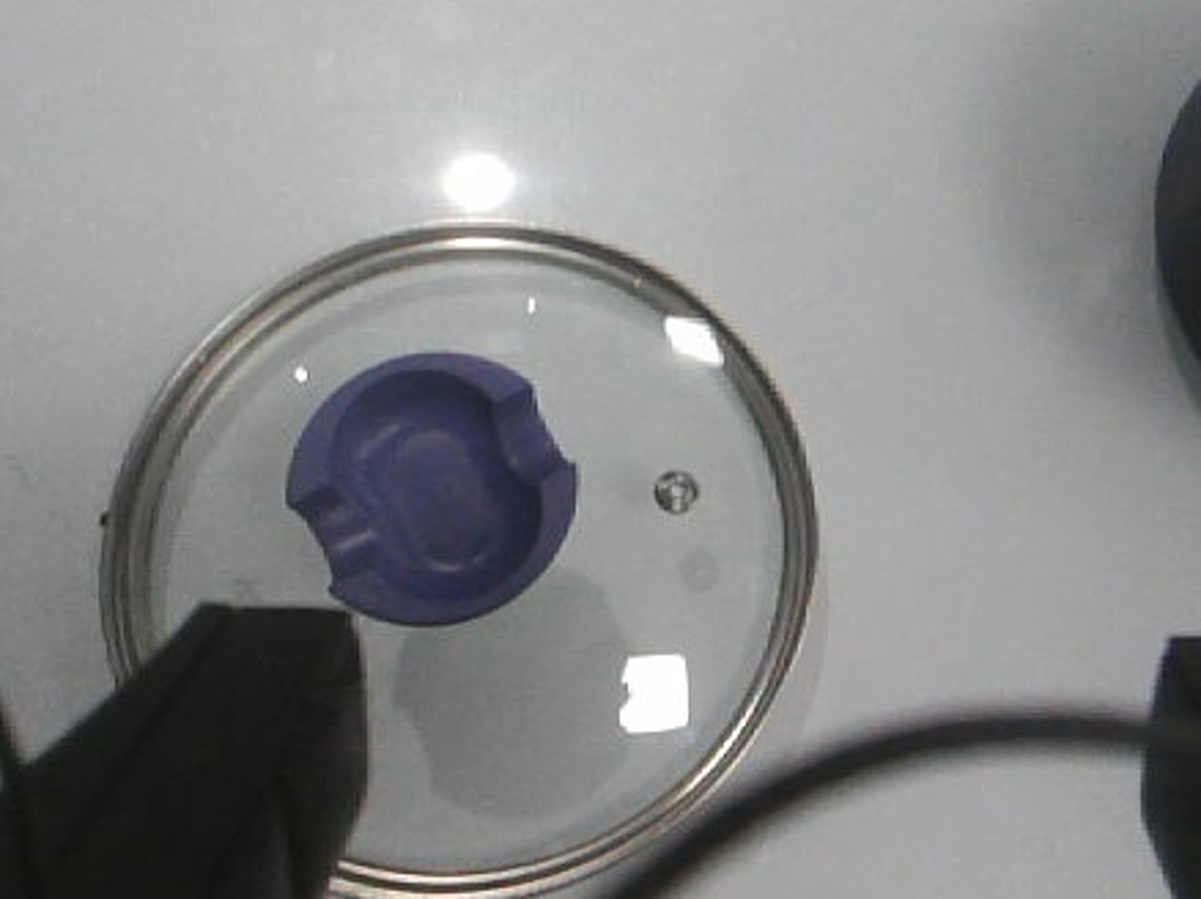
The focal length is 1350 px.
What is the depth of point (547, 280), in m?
0.364
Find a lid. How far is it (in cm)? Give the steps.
Location: (582, 626)
Endpoints: (233, 315), (713, 784)
Size in the image = sqrt((713 - 233)^2 + (784 - 315)^2) = 671 px
True size: about 17.3 cm
Distance from the camera = focal length * true size / size in the image = 1350 * 17.3 / 671 = 34.8 cm
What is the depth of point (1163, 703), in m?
0.105
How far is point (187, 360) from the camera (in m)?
0.347
